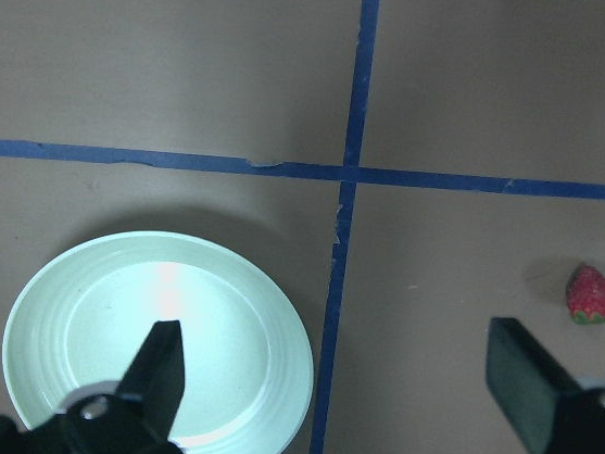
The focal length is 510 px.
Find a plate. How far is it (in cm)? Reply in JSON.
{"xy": [83, 318], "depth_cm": 33.0}
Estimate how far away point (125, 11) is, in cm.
28.1
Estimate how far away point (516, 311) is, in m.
0.341
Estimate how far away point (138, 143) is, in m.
0.303
